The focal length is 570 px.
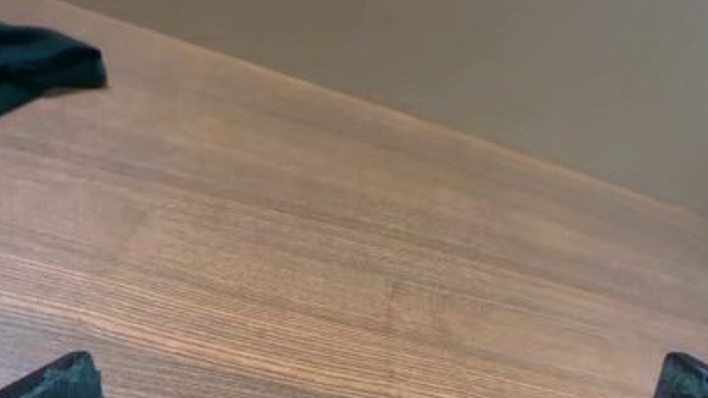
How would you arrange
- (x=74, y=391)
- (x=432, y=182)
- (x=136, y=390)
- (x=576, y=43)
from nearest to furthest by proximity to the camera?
1. (x=74, y=391)
2. (x=136, y=390)
3. (x=432, y=182)
4. (x=576, y=43)

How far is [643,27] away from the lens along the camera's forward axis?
55.3cm

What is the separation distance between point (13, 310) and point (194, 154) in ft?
0.59

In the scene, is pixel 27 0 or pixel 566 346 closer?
pixel 566 346

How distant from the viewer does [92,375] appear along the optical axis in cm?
9.8

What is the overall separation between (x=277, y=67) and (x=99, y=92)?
19.4 centimetres

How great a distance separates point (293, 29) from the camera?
22.60 inches

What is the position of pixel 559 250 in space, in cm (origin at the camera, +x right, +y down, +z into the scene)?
(17.9, 4.5, 49.1)

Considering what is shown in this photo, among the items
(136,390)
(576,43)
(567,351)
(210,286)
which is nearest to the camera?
(136,390)

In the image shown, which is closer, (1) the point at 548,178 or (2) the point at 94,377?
(2) the point at 94,377

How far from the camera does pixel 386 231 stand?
0.43 metres

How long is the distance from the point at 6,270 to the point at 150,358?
0.289ft

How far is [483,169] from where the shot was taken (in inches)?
22.46

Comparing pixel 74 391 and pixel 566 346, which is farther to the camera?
pixel 566 346

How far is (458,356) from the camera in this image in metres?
0.35

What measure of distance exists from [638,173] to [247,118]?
0.46 m

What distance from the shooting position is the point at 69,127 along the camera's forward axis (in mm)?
407

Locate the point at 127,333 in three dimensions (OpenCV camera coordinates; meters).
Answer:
(-0.111, 0.066, 0.289)

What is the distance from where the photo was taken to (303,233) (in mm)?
398

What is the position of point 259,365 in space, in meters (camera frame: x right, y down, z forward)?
(-0.048, 0.085, 0.299)

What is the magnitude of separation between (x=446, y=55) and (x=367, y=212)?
227 mm

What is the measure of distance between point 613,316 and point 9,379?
1.301 feet

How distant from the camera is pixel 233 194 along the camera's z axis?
407mm
